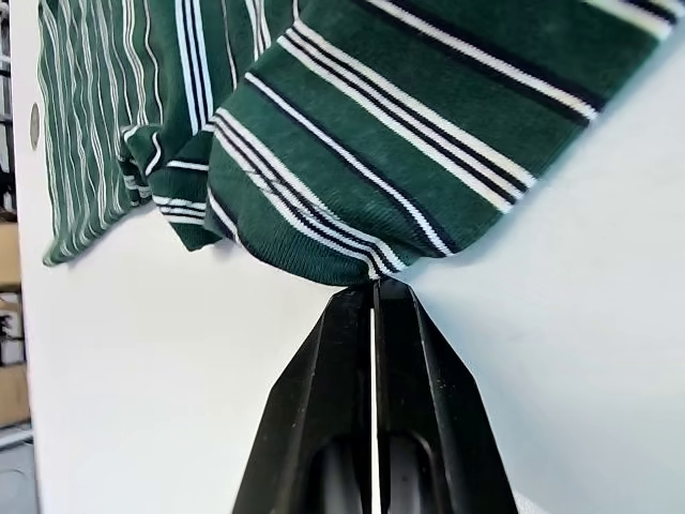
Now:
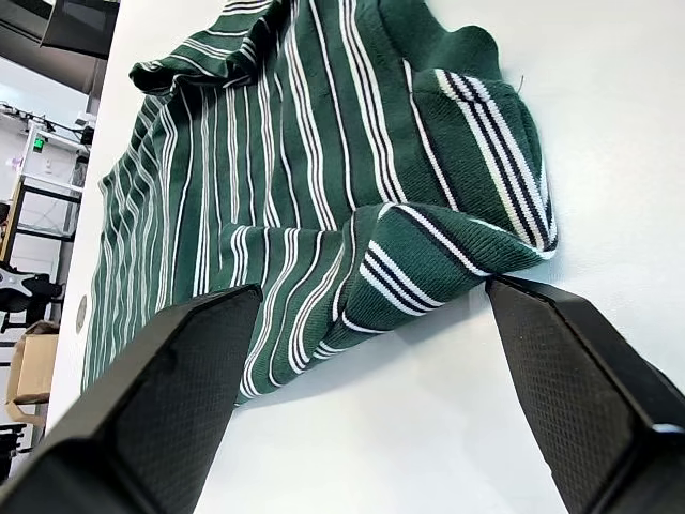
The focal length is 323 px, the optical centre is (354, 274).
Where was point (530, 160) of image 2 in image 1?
moved
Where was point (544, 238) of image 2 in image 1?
moved
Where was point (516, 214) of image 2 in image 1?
moved
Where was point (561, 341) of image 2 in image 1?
on the gripper
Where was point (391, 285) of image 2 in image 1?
moved
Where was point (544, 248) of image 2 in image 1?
moved
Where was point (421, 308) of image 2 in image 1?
moved
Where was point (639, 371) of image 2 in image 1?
on the gripper
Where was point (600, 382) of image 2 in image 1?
on the gripper
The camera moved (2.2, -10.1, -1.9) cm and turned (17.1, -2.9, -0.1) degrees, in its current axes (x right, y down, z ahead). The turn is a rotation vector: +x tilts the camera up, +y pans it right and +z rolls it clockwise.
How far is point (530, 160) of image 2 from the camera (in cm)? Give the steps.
Match in image 1: it moved, so can't triangulate
Depth by eye ≈ 10.4 cm
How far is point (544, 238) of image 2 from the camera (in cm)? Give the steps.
Match in image 1: it moved, so can't triangulate
Depth by eye ≈ 10.1 cm
